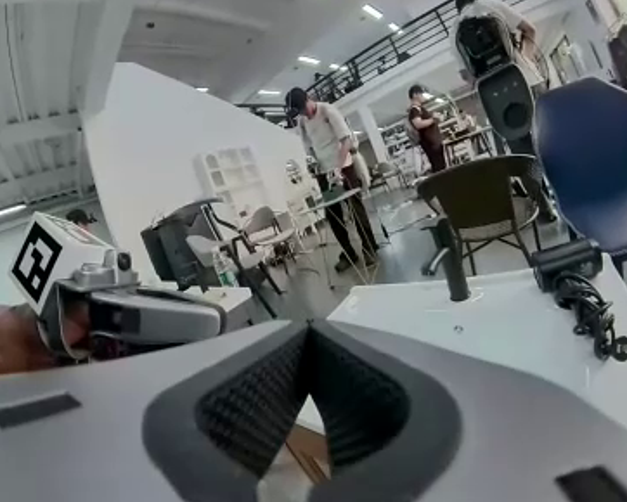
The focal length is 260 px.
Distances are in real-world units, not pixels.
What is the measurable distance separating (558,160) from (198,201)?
2568 millimetres

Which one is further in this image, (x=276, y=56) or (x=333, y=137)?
(x=276, y=56)

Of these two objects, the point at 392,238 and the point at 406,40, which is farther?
the point at 406,40

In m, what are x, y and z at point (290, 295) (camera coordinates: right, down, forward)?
(-0.203, 0.389, 2.319)

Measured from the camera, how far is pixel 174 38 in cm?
441.2

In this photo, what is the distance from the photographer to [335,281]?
7.426ft

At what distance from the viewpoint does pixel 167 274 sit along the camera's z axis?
241.7 centimetres

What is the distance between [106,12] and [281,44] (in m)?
6.02

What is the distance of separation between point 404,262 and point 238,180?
2995mm

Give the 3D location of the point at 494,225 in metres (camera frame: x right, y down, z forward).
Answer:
(0.694, -0.071, 0.888)

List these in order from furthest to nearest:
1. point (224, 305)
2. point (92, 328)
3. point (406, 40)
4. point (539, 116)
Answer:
point (406, 40), point (224, 305), point (539, 116), point (92, 328)

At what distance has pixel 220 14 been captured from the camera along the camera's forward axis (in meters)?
4.23

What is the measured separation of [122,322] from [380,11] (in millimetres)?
7299

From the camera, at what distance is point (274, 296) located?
2383 mm

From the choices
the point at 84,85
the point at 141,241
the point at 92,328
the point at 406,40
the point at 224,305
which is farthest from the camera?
the point at 406,40

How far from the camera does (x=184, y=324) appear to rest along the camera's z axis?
18.9cm

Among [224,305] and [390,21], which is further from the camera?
[390,21]

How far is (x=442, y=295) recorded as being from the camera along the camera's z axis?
54.9 cm

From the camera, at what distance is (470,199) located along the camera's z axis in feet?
2.88

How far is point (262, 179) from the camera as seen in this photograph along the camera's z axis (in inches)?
174.45

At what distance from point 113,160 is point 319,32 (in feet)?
18.60

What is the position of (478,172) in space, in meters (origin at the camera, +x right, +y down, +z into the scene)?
(0.583, -0.255, 0.795)

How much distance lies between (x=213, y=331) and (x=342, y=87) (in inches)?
283.99
